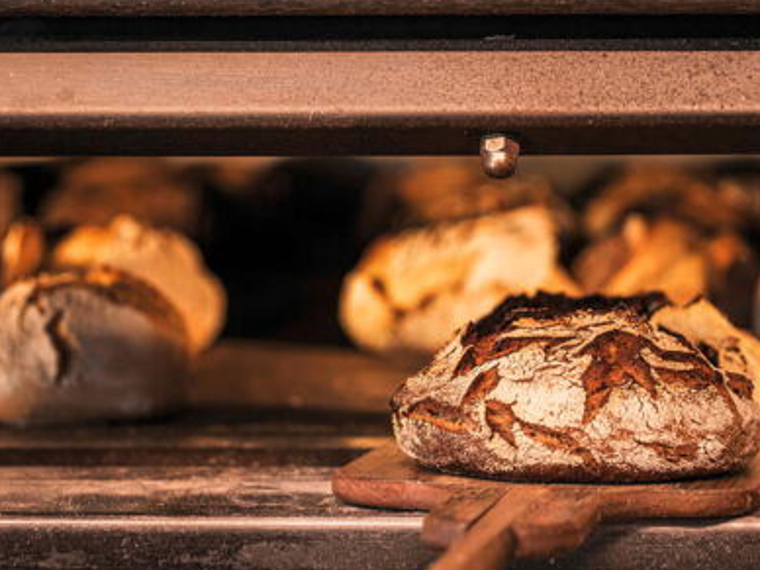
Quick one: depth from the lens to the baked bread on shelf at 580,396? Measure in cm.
It's roughly 148.7 cm from the lens.
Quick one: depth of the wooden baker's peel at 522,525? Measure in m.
The wooden baker's peel at 522,525 sits about 1.308 m away.
